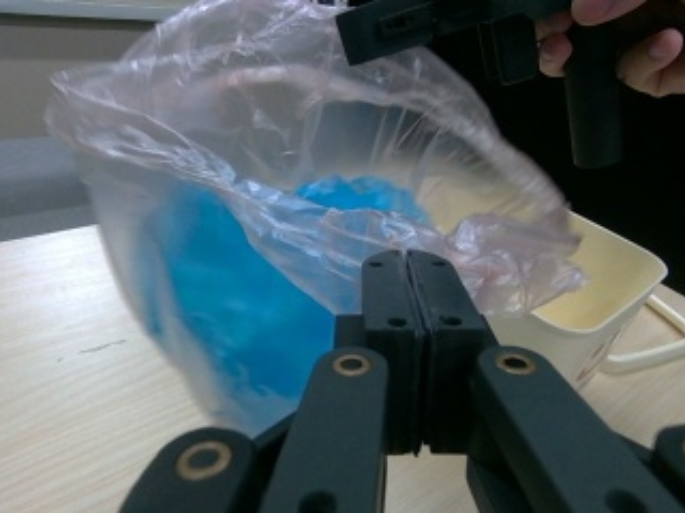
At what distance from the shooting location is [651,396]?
417 millimetres

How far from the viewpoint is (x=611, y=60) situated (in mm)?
207

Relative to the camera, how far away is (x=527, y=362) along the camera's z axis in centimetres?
7.0

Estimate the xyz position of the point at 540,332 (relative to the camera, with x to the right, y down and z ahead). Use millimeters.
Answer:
(118, 45, 270)

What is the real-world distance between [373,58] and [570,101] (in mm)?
101

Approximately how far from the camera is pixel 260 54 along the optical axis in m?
0.214

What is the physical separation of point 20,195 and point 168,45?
6.548 feet

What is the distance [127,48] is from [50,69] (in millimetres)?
225

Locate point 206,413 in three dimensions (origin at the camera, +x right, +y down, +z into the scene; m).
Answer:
(-0.101, 0.118, 0.351)

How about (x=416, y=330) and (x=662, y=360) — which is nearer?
(x=416, y=330)

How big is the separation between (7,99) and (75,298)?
129.4 cm

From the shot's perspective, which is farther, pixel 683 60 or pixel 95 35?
pixel 95 35

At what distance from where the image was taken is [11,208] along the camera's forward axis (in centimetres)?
173.3

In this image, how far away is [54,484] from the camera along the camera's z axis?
29.7 centimetres

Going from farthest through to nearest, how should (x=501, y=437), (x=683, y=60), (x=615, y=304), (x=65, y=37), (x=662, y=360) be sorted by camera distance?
(x=65, y=37)
(x=662, y=360)
(x=615, y=304)
(x=683, y=60)
(x=501, y=437)

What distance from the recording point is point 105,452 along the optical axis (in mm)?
318

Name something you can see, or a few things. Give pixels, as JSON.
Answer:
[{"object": "bag", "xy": [266, 214]}]

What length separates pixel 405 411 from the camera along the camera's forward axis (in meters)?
0.081
